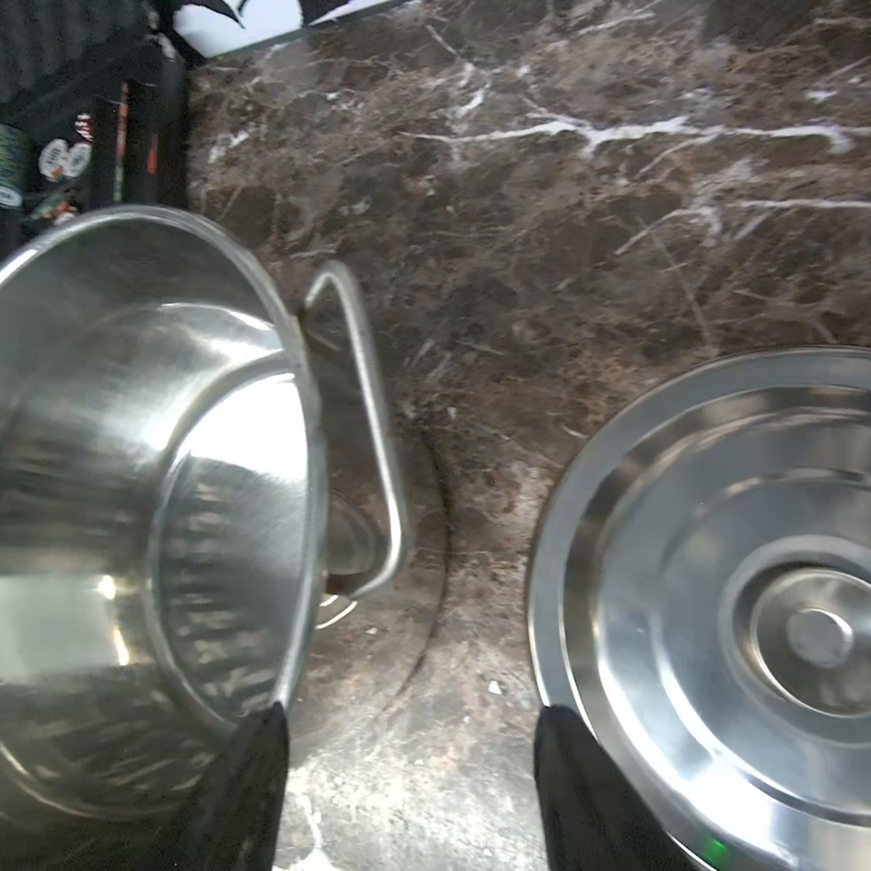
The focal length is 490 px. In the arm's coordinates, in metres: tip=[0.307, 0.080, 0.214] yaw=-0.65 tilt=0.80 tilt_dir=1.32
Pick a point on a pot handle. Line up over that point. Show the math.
Pot handle: pixel (336, 276)
Going straight down, the gripper lands at: (538, 635)
Gap right in the image ≈ -0.033 m
Gap up in the image ≈ 0.112 m
Image right, in the arm's axes = (cos(yaw), sin(yaw)) = (cos(-0.65), sin(-0.65)) = (0.796, -0.605)
Image up, in the arm's axes = (-sin(yaw), cos(yaw)) = (0.605, 0.796)
Move = gap right × image right + gap up × image up = -0.033 × (0.796, -0.605) + 0.112 × (0.605, 0.796) = (0.041, 0.109) m
New position = tip + move = (0.307, 0.080) + (0.041, 0.109) = (0.348, 0.189) m
Distance to move = √(0.041² + 0.109²) = 0.116 m
Lined up already (within 0.02 m)? 0.116 ≥ 0.02, so no
